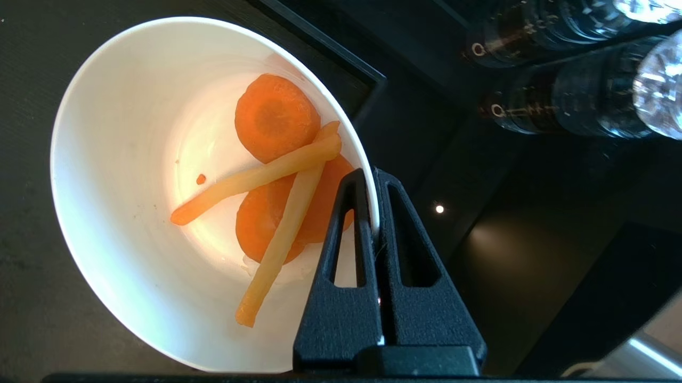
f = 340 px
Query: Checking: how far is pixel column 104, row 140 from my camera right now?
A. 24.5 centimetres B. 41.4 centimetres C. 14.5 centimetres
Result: C. 14.5 centimetres
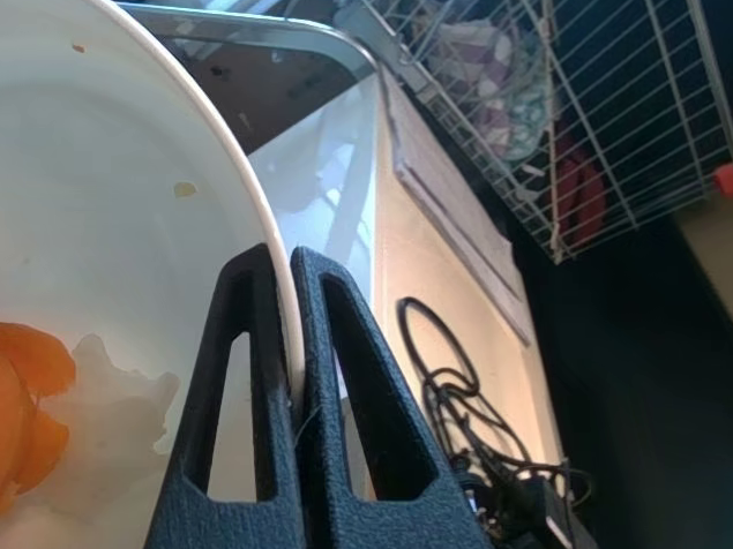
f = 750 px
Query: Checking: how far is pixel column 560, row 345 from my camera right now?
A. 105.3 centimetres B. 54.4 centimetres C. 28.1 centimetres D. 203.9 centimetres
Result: A. 105.3 centimetres
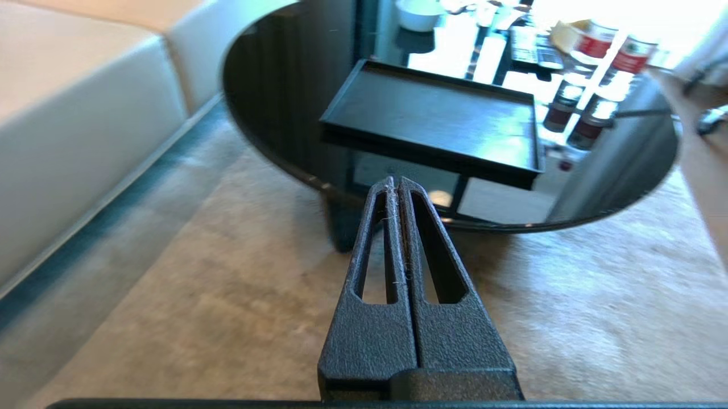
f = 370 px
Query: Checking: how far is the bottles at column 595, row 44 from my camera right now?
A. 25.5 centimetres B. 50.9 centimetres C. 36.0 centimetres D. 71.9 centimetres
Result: D. 71.9 centimetres
